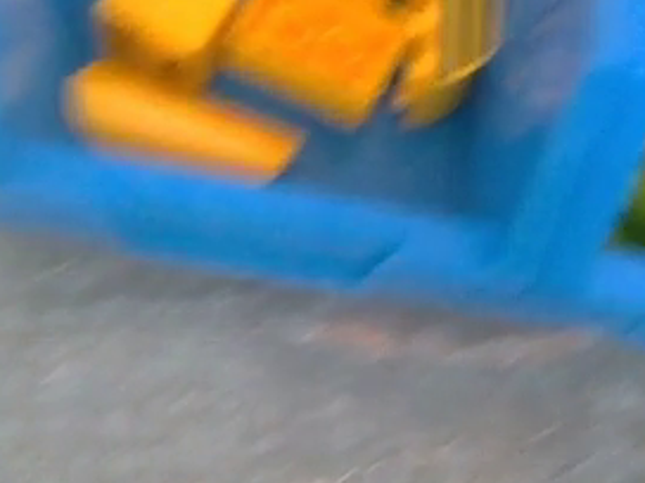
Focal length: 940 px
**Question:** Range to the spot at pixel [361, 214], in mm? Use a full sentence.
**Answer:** The range from the camera to the spot at pixel [361, 214] is 248 mm.

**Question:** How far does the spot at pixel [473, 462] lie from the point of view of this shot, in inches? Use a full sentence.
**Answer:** The range from the camera to the spot at pixel [473, 462] is 11.3 in.

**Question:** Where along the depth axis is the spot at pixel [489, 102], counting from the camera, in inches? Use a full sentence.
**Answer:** Looking through the camera, the spot at pixel [489, 102] is about 11.4 in away.

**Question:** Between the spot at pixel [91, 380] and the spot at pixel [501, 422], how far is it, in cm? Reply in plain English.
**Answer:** Straight-line distance, the spot at pixel [501, 422] to the spot at pixel [91, 380]: 12.8 cm.

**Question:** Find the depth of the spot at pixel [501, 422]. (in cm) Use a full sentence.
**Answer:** In this image, the depth of the spot at pixel [501, 422] is roughly 29.2 cm.

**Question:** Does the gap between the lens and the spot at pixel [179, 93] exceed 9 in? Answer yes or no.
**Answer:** yes

